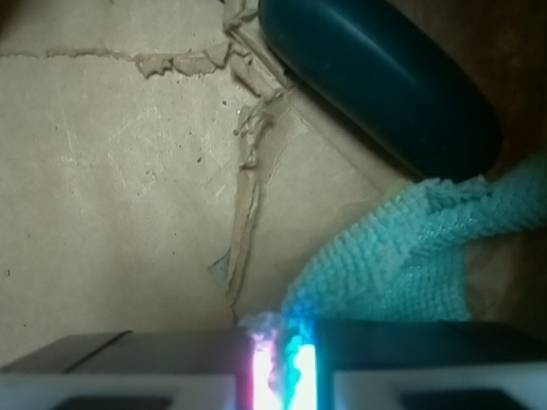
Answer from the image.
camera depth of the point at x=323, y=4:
9.2 centimetres
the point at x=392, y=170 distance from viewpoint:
11.9 centimetres
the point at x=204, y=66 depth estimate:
11.2 centimetres
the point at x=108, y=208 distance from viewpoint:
10.8 centimetres
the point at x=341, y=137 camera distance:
11.7 centimetres
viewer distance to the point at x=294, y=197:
11.5 centimetres
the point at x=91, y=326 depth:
10.6 centimetres
